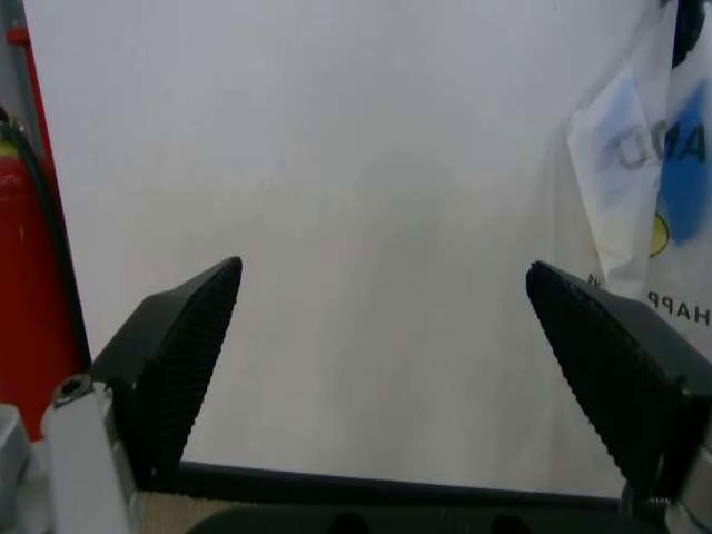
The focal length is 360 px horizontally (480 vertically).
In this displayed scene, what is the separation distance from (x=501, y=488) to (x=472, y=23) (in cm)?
49.6

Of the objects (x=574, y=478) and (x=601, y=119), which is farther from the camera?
(x=574, y=478)

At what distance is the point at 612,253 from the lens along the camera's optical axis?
0.417 m

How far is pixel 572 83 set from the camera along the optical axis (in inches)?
16.79

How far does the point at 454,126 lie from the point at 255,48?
26.0 cm

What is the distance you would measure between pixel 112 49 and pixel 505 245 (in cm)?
55.1

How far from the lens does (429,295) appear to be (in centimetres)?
49.8

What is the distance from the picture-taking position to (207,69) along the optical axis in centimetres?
46.4

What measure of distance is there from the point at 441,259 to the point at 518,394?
0.190 m

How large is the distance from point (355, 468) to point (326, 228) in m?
0.292

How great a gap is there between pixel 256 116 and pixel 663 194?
1.677ft

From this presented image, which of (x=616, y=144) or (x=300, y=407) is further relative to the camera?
(x=300, y=407)

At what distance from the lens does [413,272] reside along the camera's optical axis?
494 mm

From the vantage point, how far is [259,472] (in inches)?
23.24

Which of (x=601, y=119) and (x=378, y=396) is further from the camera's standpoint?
(x=378, y=396)

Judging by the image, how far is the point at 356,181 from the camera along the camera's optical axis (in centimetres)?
47.6

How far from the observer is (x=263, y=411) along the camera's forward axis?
56.5cm

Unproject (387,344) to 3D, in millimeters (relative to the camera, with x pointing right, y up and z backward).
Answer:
(48, -80, -520)

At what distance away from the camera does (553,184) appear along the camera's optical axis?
17.82 inches

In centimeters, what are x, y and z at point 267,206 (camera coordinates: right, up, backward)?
(-11.9, 6.5, -49.5)

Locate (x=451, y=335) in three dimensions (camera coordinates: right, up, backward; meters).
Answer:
(0.136, -0.069, -0.508)
